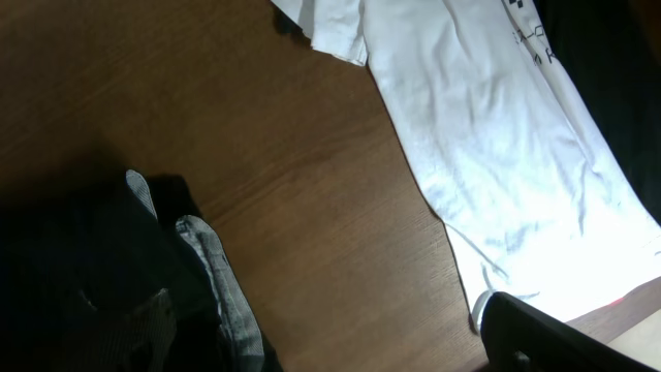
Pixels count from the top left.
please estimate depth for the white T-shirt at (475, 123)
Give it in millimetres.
359 mm
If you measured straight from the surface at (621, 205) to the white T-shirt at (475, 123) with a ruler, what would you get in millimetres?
206 mm
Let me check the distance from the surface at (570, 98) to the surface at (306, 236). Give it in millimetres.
326 mm
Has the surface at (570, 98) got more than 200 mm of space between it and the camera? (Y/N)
Y
